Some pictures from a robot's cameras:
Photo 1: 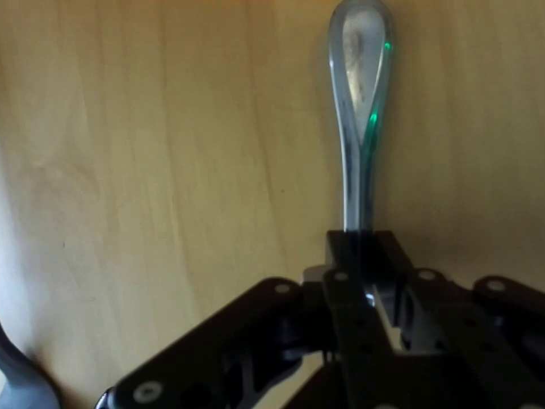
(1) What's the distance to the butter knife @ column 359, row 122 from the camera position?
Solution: 6.4 in
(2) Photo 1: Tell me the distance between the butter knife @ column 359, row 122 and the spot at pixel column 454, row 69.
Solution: 1.6 in
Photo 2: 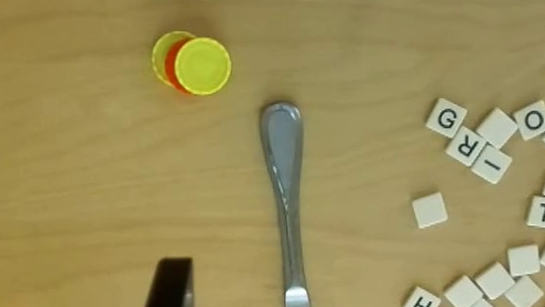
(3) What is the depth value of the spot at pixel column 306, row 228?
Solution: 18.2 in
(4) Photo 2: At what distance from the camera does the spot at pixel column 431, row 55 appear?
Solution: 17.4 in
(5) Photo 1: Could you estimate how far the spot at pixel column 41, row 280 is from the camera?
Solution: 10.2 in
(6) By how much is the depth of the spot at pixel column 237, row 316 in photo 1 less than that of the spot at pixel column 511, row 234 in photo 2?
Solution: 14.2 in
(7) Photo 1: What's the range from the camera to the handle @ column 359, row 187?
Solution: 6.5 in
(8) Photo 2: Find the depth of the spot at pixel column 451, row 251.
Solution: 18.4 in
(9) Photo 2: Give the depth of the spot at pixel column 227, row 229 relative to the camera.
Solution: 18.1 in
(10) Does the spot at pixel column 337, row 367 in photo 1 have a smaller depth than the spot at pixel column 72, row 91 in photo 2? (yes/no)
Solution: yes
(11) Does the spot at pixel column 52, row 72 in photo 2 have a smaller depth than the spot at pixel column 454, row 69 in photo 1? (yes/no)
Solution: no
